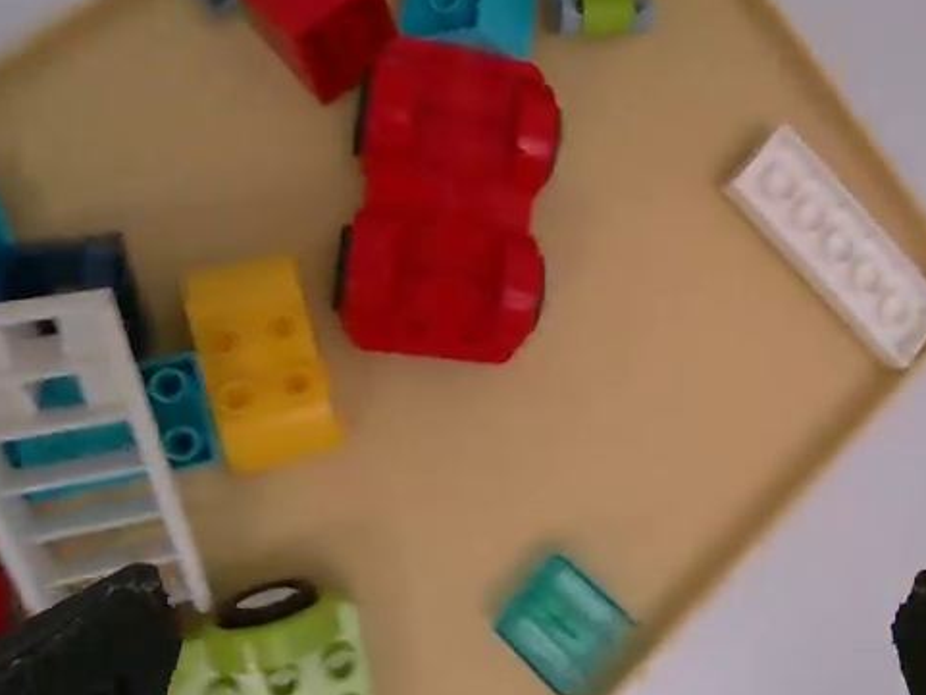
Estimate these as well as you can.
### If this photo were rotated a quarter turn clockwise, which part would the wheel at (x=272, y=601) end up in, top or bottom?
top

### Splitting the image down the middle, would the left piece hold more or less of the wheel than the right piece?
more

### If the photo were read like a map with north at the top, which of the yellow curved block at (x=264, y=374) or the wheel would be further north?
the yellow curved block

